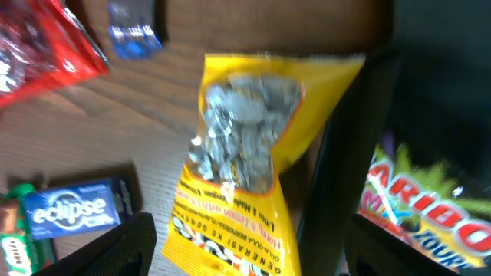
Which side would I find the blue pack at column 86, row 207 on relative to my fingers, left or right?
Left
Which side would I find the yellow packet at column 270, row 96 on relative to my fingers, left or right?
Right
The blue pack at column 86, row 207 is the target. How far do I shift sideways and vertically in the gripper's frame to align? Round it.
Left 0.12 metres and down 0.06 metres
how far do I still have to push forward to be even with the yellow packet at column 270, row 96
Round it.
~0.06 metres
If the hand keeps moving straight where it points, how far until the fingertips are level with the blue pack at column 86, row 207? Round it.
~0.07 metres
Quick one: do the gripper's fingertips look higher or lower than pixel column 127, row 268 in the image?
Higher
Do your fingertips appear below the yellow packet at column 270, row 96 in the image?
Yes
